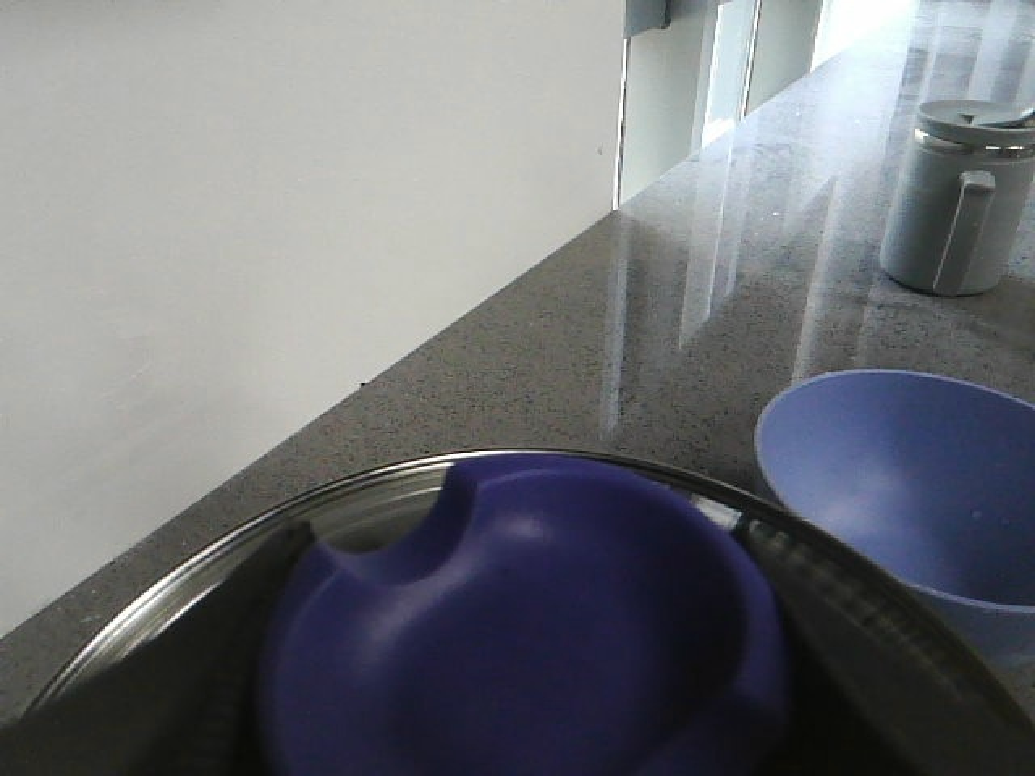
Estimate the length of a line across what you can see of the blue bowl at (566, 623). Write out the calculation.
Physical span ~ 6.0 cm
Edges: (275, 615), (777, 615)
Apparent span = 777 - 275 = 502 px
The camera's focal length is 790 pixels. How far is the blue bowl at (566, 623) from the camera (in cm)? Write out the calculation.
Depth = focal length * physical span / apparent span = 790 * 6.0 / 502 = 9.4 cm
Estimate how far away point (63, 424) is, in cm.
33.9
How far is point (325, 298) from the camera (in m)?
0.453
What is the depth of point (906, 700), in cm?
7.5
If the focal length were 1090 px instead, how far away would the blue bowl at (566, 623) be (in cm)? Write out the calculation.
Depth = focal length * physical span / apparent span = 1090 * 6.0 / 502 = 13.0 cm
